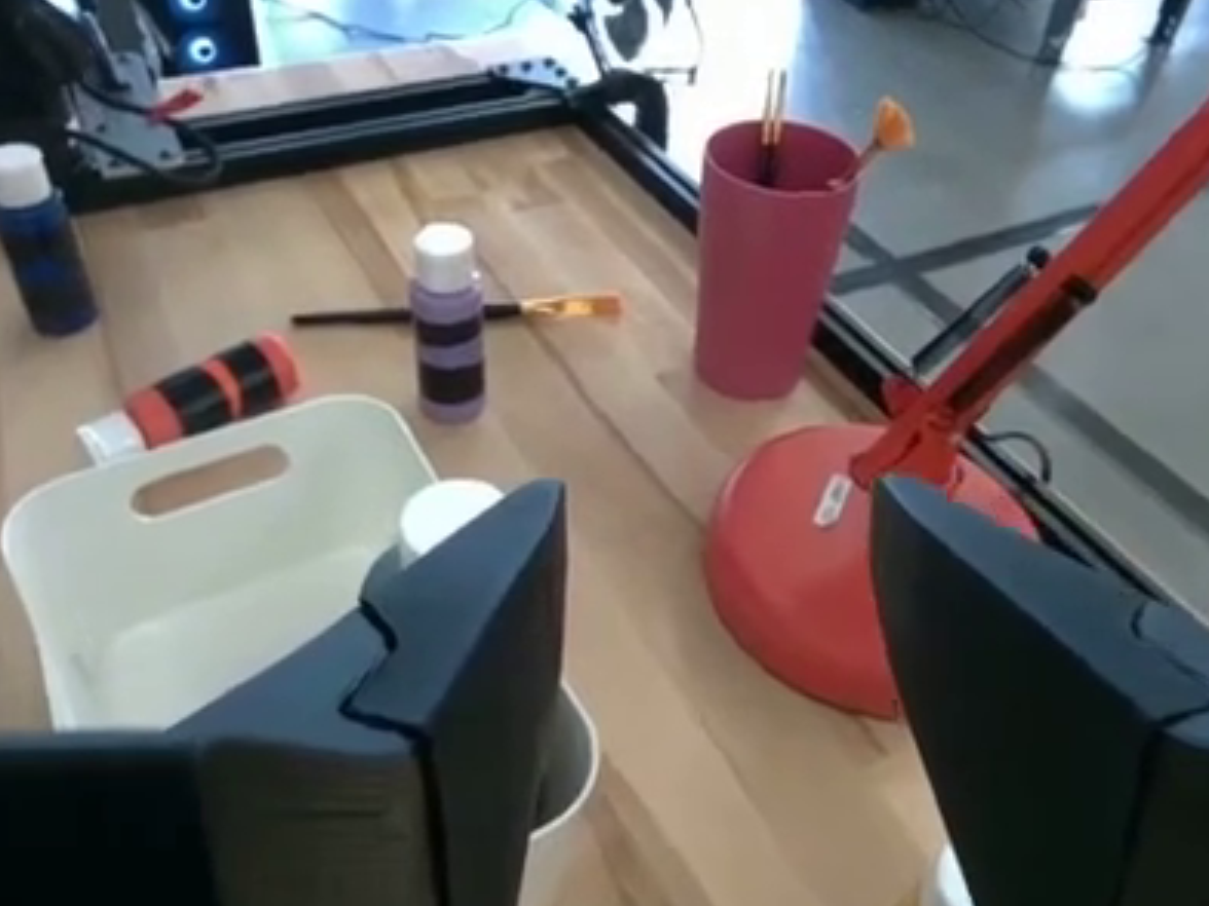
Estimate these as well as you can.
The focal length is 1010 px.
If the darker blue bottle at (23,198) and the pink cup at (769,226) traded places, would the darker blue bottle at (23,198) end up to the left or right of the pink cup at (769,226)? right
Moving the center of a region of interest from the pink cup at (769,226) over to the darker blue bottle at (23,198), is the horizontal move to the left or right? left
